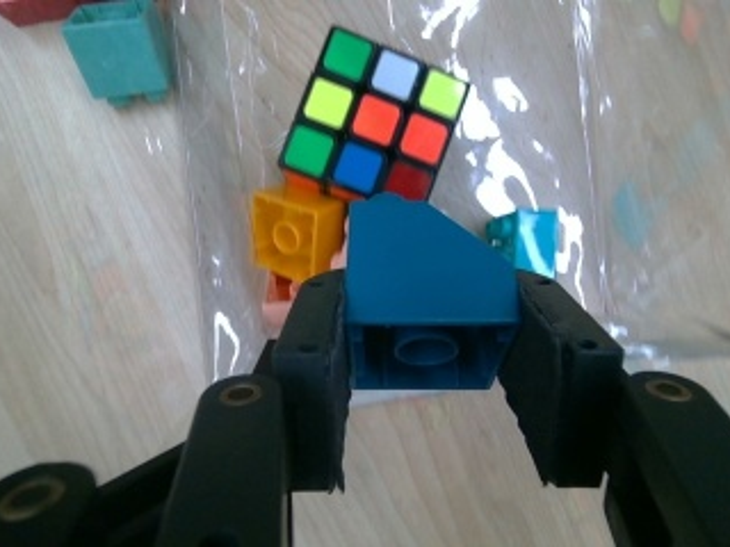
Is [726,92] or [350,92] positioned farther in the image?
[726,92]

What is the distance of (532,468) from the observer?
243mm

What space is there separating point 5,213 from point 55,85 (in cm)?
6.1

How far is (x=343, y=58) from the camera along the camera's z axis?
178 mm

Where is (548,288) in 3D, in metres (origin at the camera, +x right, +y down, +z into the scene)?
(0.034, 0.003, 0.091)

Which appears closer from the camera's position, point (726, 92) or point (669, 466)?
point (669, 466)

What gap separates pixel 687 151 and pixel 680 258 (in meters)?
0.056

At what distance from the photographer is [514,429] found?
242mm

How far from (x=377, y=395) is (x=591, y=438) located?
6.64 inches

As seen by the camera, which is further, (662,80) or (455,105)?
(662,80)

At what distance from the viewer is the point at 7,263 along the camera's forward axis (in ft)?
0.734

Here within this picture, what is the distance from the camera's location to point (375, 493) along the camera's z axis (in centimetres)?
23.6

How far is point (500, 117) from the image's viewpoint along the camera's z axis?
243mm

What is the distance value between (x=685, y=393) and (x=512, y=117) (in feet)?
0.664

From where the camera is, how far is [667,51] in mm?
250

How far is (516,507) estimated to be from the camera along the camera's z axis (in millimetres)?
242

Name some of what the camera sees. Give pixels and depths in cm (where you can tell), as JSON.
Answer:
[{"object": "blue sloped brick", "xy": [420, 299]}, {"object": "small turquoise brick", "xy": [528, 240], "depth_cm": 21.2}, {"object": "orange brick", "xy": [295, 235], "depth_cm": 19.4}]

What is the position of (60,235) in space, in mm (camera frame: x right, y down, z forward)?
(-136, -17, 226)
